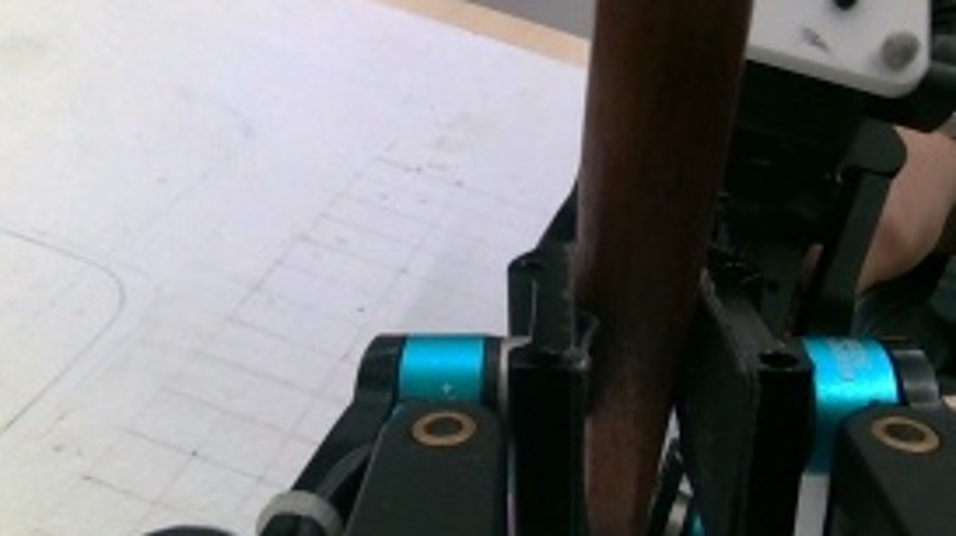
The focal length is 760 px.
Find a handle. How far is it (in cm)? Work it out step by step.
Pixel: (653, 204)
Endpoints: (574, 266), (700, 279)
Apparent span = √((700 - 574)² + (279 - 266)²) = 127 px
Physical span ≈ 1.4 cm
Depth = focal length · physical span / apparent span = 760 · 1.4 / 127 = 8.4 cm
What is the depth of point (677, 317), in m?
0.089
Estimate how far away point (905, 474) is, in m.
0.065
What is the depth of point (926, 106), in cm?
14.1
